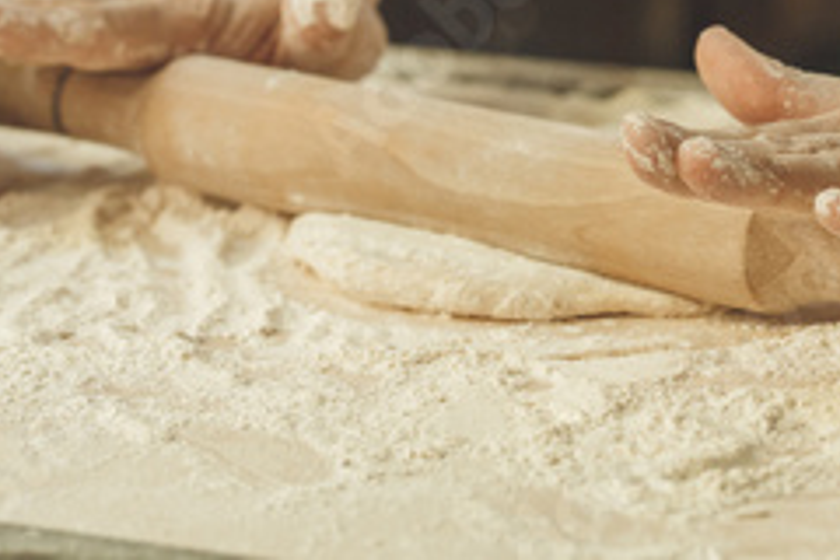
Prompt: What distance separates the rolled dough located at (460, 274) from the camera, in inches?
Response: 43.9 inches.

